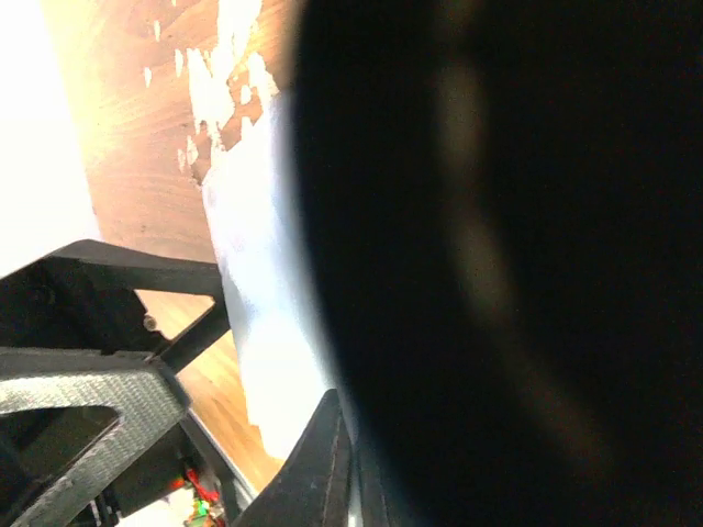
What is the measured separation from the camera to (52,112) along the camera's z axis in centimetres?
50.8

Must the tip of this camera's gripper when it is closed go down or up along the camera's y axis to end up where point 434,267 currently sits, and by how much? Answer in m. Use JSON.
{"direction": "up", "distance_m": 0.032}

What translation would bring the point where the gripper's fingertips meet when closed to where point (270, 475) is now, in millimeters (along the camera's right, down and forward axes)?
(-44, 80, 132)

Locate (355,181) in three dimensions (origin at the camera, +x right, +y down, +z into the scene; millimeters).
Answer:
(1, -20, 106)

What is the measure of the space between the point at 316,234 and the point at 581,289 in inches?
2.77

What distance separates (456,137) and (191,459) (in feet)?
1.16

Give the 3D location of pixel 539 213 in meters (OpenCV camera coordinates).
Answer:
(0.032, -0.009, 0.073)

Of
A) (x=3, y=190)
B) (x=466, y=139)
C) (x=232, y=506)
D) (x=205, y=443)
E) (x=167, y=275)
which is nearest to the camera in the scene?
(x=466, y=139)

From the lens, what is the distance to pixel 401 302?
0.341 ft

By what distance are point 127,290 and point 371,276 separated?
0.11 meters

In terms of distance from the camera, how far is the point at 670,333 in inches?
2.42

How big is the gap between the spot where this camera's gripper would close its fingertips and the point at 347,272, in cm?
3.7

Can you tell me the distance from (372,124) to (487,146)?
0.098 feet

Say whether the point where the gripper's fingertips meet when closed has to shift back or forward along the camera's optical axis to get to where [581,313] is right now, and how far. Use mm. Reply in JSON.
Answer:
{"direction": "back", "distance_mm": 25}

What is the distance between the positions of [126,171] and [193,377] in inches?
6.34

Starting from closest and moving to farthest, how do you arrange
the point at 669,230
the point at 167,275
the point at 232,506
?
the point at 669,230 < the point at 167,275 < the point at 232,506

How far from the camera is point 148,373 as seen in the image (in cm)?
9.5

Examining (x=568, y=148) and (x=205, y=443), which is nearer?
(x=568, y=148)

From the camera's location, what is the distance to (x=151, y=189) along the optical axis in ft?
0.90

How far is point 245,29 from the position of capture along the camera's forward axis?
13.4 cm

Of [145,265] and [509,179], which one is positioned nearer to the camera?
[509,179]

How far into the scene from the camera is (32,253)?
1.733 ft

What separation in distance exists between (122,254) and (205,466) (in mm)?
221

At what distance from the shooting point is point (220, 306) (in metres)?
0.15

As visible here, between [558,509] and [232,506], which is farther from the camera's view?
[232,506]

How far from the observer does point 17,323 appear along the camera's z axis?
0.462ft

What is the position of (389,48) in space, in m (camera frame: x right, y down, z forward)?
(0.008, -0.045, 0.090)
